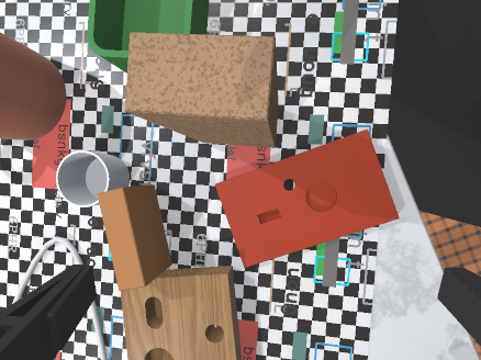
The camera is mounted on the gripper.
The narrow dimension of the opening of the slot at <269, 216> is 9 mm.
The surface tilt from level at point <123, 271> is 0 deg.
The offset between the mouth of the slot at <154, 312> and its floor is 21 mm.
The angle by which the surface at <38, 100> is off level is 88 deg.
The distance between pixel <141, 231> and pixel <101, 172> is 92 mm.
